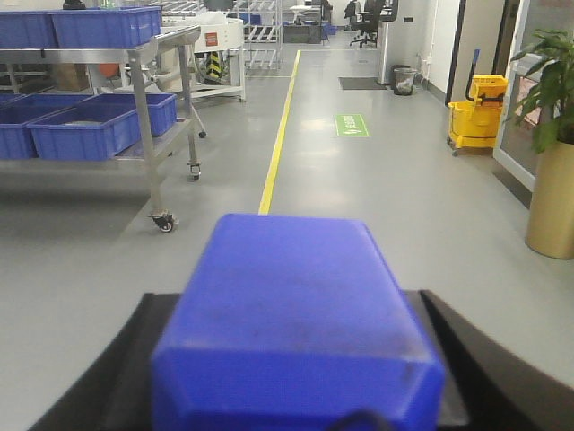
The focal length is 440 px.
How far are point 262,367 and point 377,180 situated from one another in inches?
107.64

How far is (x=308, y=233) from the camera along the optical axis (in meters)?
0.110

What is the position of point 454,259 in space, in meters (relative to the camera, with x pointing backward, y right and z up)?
(-1.929, 0.727, -0.258)

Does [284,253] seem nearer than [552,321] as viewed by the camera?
Yes

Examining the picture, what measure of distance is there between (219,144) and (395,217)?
1668mm

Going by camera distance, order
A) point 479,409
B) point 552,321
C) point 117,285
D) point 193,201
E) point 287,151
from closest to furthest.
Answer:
point 479,409 → point 552,321 → point 117,285 → point 193,201 → point 287,151

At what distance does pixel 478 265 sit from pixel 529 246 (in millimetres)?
304

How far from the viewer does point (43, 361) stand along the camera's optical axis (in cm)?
143.7

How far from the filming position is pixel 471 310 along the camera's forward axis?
1627mm

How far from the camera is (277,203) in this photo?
2473 mm

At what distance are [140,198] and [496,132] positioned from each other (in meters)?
2.367

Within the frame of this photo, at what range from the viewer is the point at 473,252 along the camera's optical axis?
1.979 meters

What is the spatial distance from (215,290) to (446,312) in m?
0.052

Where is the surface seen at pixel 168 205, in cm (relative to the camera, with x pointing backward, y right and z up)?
(-248.0, -65.6, -2.7)

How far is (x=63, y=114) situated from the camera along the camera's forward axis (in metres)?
2.245

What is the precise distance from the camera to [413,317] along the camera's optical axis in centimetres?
8.0

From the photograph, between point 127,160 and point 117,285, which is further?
point 127,160

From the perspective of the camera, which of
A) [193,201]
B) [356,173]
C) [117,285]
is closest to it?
[117,285]

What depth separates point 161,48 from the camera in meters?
2.113

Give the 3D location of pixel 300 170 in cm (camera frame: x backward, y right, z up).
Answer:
(-291.3, 9.2, 19.8)

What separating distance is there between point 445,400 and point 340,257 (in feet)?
0.112

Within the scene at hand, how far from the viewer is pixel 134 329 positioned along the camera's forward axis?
0.092 m

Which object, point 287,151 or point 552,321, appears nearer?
point 552,321
